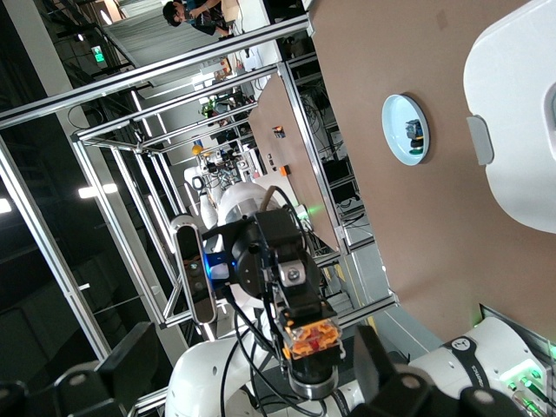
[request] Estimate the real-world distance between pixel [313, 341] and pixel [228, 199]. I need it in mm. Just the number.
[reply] 273
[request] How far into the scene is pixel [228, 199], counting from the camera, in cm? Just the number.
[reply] 45.1
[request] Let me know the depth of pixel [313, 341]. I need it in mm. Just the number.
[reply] 212
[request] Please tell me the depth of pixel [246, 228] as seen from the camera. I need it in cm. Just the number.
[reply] 35.4
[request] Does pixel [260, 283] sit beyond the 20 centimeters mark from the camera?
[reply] yes
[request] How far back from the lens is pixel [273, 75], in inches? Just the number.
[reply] 83.3
